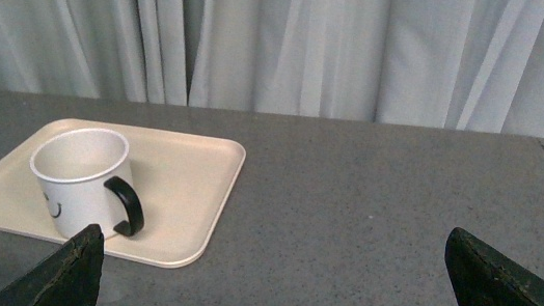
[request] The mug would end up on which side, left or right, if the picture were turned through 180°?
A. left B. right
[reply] B.
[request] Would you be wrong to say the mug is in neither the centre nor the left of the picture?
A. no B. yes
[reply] B.
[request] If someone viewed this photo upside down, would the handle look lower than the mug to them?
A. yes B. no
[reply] B.
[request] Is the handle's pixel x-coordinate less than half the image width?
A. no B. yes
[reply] B.
